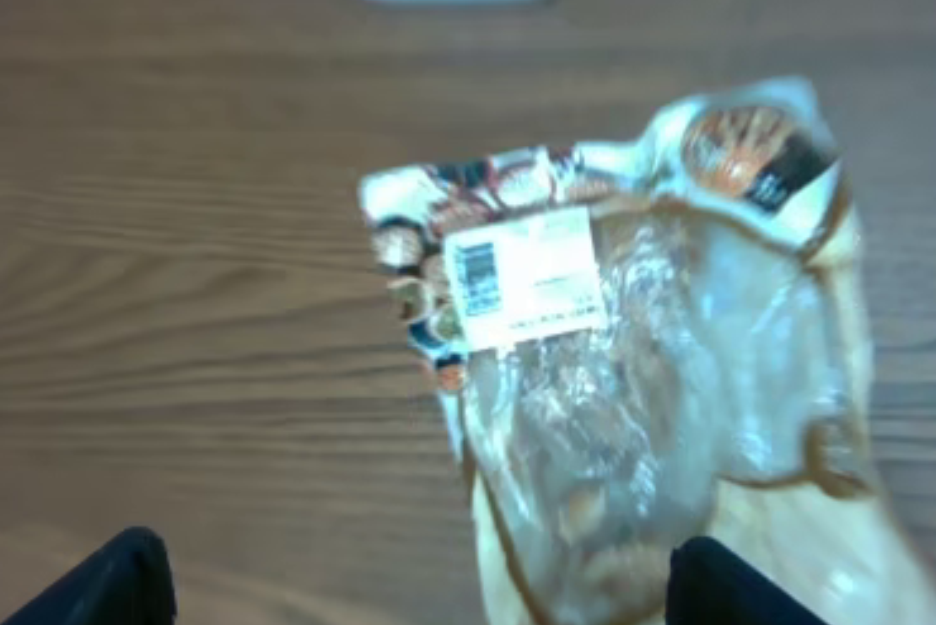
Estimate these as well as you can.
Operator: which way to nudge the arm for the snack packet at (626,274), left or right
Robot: right
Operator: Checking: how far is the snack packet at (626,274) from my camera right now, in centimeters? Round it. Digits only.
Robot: 29
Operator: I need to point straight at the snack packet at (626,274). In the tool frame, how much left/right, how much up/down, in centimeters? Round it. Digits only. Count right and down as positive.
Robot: 6, 5
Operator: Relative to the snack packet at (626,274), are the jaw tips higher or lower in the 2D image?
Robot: lower
